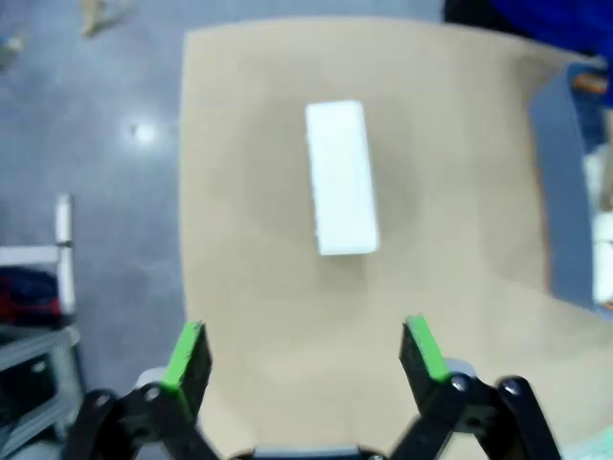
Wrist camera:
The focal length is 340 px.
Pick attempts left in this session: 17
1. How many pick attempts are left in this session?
17 attempts.
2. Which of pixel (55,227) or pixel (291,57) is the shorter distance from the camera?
pixel (291,57)
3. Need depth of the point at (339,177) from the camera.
28.5 cm
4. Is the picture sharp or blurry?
Rather blurry.
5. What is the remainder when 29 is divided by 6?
The remainder is 5, since 6 times 4 is 24.
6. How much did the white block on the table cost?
The photo can't show what the white block cost.
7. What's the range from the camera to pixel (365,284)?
35.7 cm
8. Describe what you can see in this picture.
A black gripper with green-tipped fingers is over a tan tabletop holding a white rectangular block, with a blue-grey bin at the right and a grey floor at the left.
